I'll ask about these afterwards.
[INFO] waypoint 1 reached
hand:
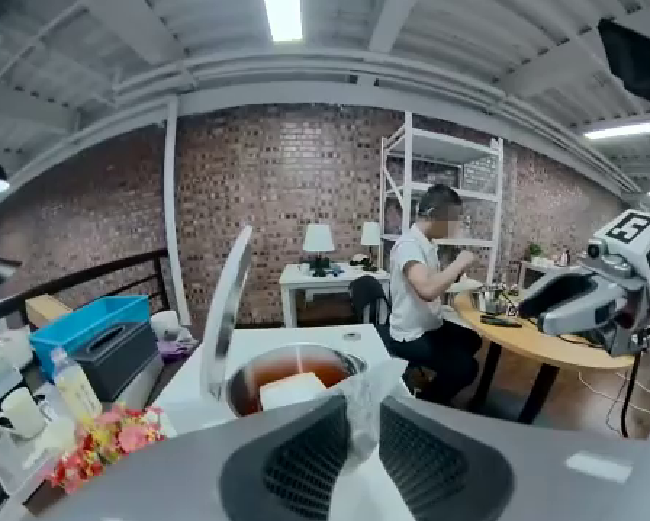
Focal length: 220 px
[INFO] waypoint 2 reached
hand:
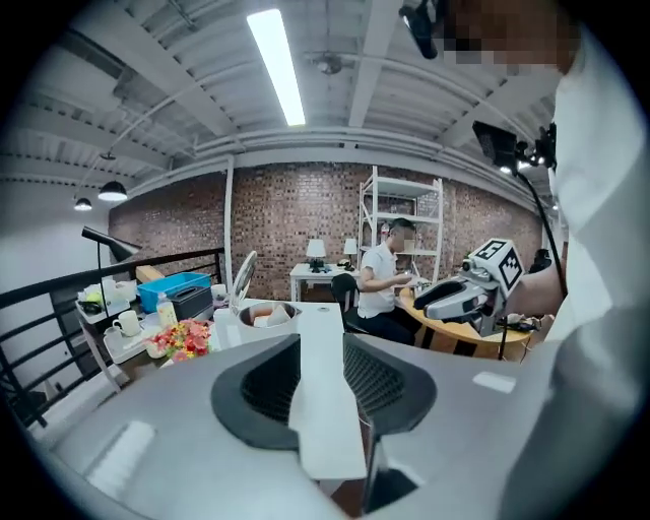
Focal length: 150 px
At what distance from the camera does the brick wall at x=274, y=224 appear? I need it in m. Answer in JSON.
{"value_m": 2.42}
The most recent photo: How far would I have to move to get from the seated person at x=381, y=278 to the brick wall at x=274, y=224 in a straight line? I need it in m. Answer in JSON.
{"value_m": 1.93}
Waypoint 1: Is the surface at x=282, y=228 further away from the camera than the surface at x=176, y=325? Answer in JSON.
{"value": true}
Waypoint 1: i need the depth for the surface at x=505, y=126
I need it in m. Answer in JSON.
{"value_m": 2.13}
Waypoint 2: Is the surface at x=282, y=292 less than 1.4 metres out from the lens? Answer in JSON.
{"value": false}
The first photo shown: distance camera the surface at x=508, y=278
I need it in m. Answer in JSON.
{"value_m": 2.44}
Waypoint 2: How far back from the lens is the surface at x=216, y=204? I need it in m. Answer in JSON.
{"value_m": 2.40}
